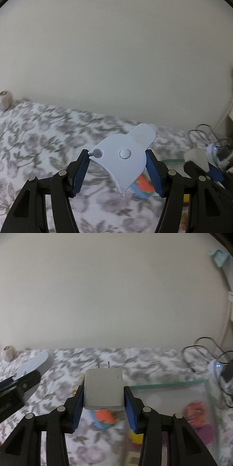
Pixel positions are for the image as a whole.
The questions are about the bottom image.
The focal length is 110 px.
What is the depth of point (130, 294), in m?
0.31
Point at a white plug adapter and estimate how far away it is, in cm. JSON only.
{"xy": [103, 389], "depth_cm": 10.4}
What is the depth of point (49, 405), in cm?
27.4
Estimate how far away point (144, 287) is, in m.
0.28
